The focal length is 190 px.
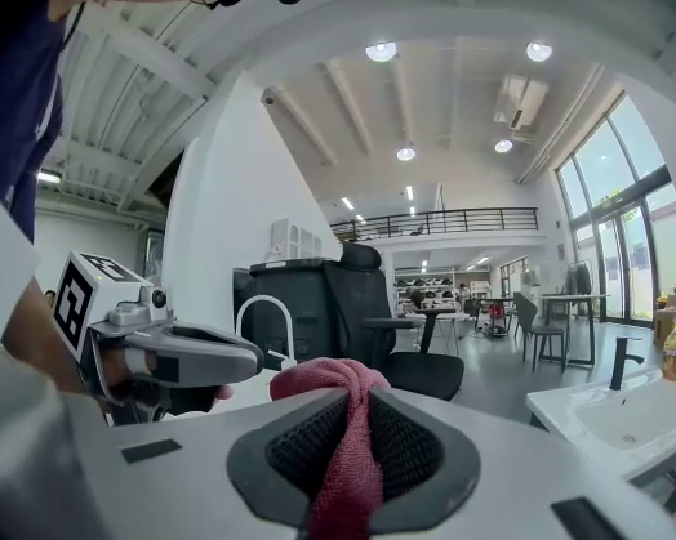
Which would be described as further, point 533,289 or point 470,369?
point 533,289

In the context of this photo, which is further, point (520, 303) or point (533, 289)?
point (533, 289)

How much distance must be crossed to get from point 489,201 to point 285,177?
5.957 meters

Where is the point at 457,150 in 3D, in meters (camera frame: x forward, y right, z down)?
(5.255, 3.749, -4.057)

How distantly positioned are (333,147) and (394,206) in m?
2.950

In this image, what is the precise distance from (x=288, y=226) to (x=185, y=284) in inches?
73.89

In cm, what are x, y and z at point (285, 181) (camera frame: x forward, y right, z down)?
(288.9, -80.9, -136.5)

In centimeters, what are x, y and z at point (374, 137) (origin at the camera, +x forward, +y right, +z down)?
(581.4, 110.3, -441.3)

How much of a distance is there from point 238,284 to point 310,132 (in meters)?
5.820

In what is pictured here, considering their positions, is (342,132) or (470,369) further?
(342,132)

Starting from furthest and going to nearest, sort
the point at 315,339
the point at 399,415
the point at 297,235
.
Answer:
the point at 297,235 > the point at 315,339 > the point at 399,415

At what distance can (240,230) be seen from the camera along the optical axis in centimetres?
203.0

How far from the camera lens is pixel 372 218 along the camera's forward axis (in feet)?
21.608

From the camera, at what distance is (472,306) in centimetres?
478.5

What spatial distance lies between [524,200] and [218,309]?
774.5 cm

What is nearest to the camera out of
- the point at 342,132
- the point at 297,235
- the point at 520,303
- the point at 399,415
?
the point at 399,415

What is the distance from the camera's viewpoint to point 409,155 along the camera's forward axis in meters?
4.935

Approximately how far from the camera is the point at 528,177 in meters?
4.251

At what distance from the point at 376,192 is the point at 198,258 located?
6.485m

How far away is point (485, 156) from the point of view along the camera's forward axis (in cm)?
484.5

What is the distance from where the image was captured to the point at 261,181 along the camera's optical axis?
7.873ft

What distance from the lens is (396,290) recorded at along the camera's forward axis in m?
5.867

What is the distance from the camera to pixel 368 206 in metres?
6.736
